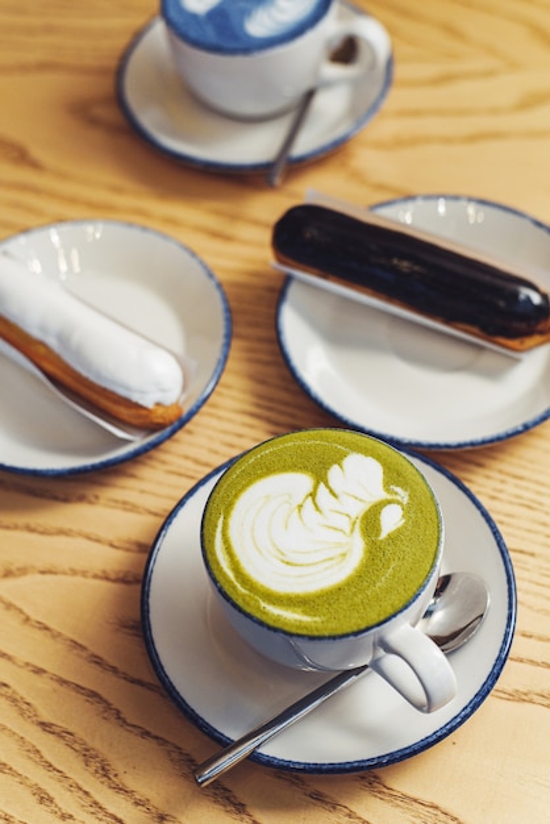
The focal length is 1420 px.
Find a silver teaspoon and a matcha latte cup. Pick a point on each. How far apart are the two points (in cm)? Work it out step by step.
Silver teaspoon: at (437, 623), depth ≈ 57.0 cm
Matcha latte cup: at (330, 557), depth ≈ 53.6 cm
Offset across the image ≈ 5.3 cm
Depth offset = 57.0 − 53.6 = 3.4 cm
Distance = √(offset across the image² + depth offset²) = √(5.3² + 3.4²) = 6.3 cm
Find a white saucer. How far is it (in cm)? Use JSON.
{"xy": [269, 686], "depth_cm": 56.6}
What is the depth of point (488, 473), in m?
0.644
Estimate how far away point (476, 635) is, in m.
0.566
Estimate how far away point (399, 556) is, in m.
0.534
